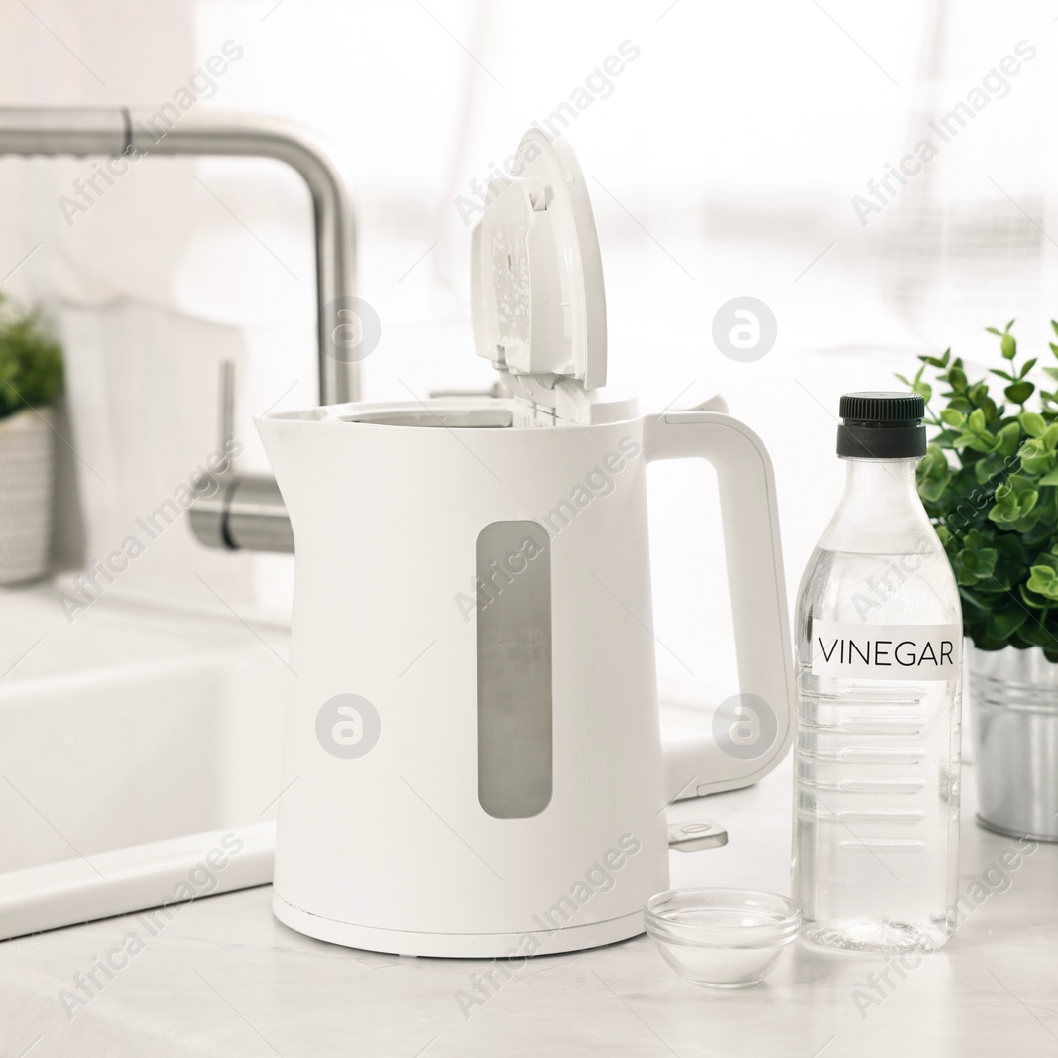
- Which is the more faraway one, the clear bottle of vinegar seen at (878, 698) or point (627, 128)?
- Point (627, 128)
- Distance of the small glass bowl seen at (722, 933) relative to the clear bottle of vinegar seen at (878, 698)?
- Roughly 0.13m
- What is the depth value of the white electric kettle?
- Roughly 1.06m
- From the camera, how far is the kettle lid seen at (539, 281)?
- Roughly 1.04m
